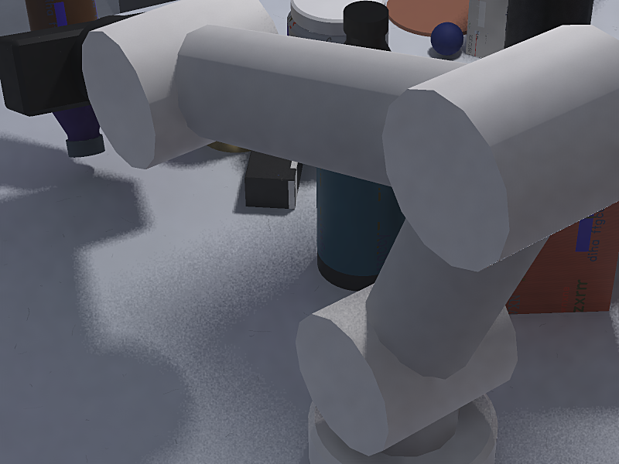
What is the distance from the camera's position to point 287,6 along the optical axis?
1349 millimetres

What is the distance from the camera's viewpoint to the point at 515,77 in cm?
62.3

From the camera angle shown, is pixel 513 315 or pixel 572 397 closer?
pixel 572 397

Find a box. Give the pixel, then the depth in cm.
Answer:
(271, 181), 107.5 cm

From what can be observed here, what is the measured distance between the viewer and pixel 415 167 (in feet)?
2.136

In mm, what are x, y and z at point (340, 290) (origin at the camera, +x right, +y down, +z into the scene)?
(23, 43, 1012)

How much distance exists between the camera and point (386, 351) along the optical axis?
2.539 ft

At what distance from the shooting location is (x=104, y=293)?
3.321 feet

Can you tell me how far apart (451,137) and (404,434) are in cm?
23.8

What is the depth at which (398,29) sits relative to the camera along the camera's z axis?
1.311 meters

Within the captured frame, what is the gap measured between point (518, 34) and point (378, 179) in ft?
1.393

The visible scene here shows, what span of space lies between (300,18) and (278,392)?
31.0 centimetres

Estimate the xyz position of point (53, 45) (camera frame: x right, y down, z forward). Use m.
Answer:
(-0.181, -0.132, 0.975)

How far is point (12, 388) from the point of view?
0.935 meters

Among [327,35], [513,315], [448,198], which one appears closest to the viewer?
[448,198]

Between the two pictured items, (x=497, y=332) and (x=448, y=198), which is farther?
(x=497, y=332)

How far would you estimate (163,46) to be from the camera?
32.35 inches

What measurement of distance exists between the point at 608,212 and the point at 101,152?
0.416m
